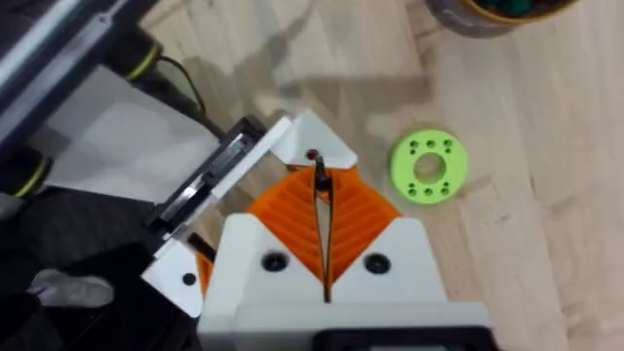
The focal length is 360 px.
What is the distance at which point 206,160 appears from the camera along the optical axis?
0.23m

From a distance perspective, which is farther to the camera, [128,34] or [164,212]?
[164,212]

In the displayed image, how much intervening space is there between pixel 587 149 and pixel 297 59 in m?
0.35

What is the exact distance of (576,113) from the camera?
1.327 feet

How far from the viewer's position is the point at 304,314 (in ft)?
0.34

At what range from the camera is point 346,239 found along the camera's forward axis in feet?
0.48

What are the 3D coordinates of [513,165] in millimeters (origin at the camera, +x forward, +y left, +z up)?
(419, -232, 6)

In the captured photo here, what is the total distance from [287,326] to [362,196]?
83 mm

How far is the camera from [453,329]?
0.324 ft

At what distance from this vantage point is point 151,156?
0.19m

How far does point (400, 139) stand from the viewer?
16.27 inches

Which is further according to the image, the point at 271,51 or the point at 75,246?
the point at 75,246

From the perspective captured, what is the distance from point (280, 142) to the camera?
24.3 cm

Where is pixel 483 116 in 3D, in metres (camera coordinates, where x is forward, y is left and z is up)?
(0.407, -0.191, 0.062)

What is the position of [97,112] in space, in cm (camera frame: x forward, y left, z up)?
(14.9, 9.1, 2.4)

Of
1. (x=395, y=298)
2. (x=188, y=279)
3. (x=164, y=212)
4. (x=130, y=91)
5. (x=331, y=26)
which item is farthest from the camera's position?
(x=331, y=26)

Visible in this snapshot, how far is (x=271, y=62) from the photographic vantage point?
15.68 inches

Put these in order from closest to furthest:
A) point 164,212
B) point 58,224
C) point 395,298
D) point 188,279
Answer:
1. point 395,298
2. point 164,212
3. point 188,279
4. point 58,224

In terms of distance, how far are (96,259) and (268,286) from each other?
1609mm

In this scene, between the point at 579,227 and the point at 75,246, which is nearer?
the point at 579,227

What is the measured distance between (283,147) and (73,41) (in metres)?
0.14

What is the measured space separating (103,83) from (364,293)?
0.13m

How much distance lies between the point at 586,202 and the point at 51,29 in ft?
1.72
